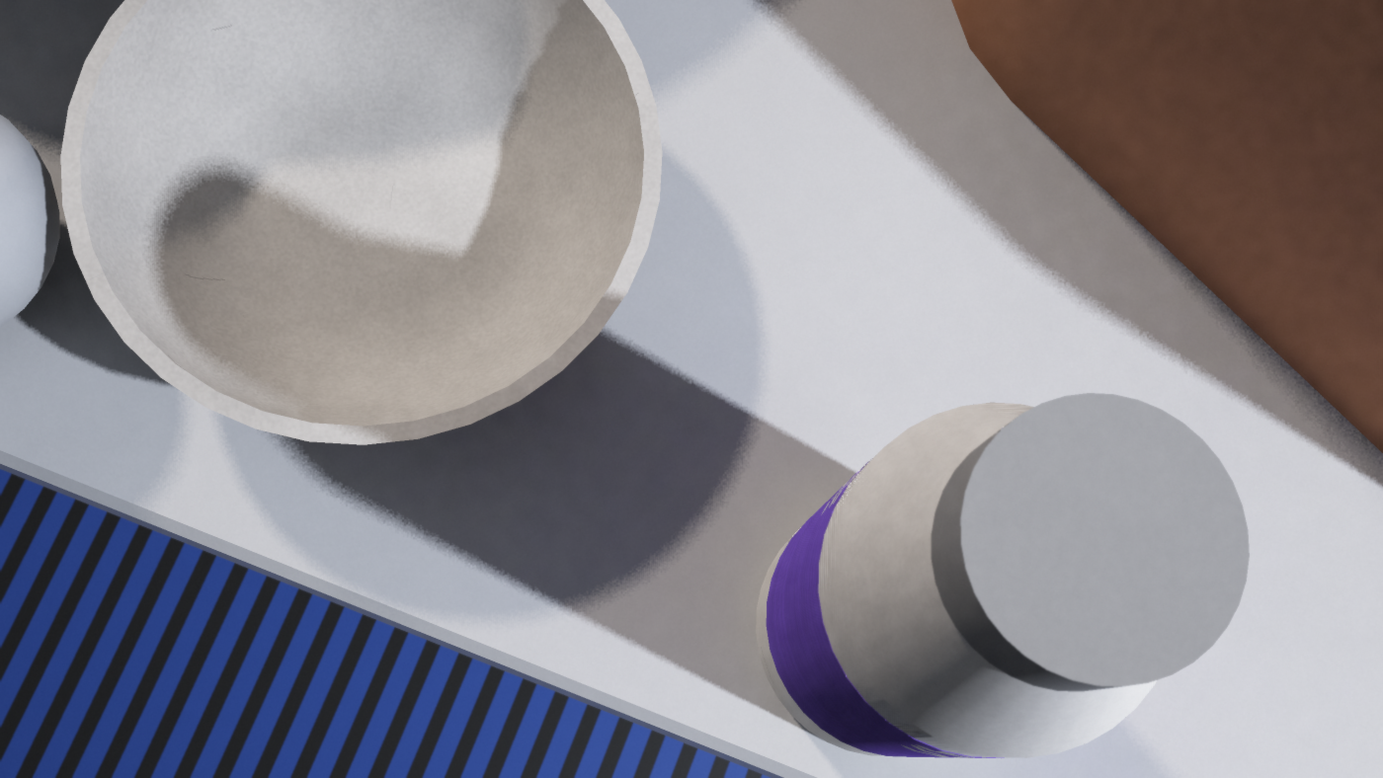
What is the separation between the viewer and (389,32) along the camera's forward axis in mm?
275

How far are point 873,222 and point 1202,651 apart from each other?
143 millimetres

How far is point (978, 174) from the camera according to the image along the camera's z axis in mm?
286

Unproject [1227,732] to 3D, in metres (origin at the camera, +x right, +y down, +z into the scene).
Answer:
(0.094, 0.060, 0.265)

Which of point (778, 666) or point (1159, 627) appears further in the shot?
point (778, 666)

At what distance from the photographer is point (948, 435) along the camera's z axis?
0.18 meters

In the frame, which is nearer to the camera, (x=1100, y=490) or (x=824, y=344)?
(x=1100, y=490)

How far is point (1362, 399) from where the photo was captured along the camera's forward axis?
27.2 cm

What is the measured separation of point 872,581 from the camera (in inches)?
7.02

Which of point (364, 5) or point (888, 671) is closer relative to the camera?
point (888, 671)

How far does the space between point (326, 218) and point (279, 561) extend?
61 mm

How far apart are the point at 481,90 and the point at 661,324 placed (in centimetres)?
5.4

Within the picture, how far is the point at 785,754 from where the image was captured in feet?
0.85

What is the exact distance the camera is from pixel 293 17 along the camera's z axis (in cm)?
27.0

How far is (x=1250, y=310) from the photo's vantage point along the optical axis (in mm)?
279

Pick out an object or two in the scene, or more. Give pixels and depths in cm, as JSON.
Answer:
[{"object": "bowl", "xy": [361, 201], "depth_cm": 27.1}]

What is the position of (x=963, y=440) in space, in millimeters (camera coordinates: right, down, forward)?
(32, 6, 177)
